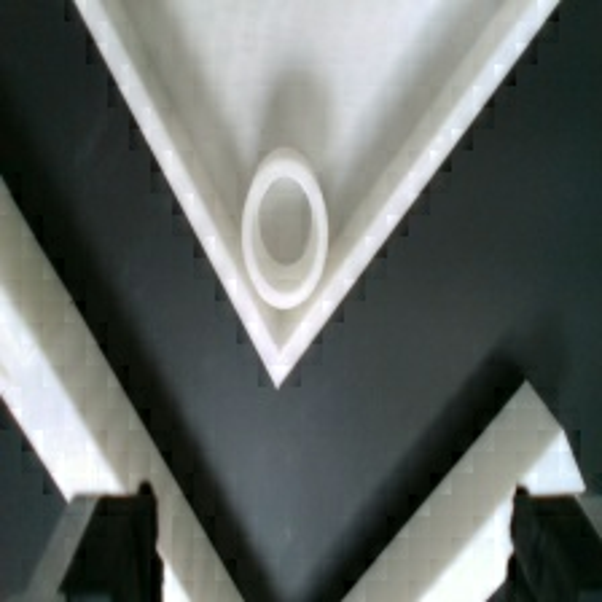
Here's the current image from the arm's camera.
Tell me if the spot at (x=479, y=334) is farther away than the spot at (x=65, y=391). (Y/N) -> Y.
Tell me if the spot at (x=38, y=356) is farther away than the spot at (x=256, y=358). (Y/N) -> N.
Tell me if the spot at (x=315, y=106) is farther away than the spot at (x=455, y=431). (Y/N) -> N.
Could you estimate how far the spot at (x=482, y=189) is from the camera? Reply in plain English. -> Around 187 mm.
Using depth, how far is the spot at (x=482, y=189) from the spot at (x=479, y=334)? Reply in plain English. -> About 39 mm.
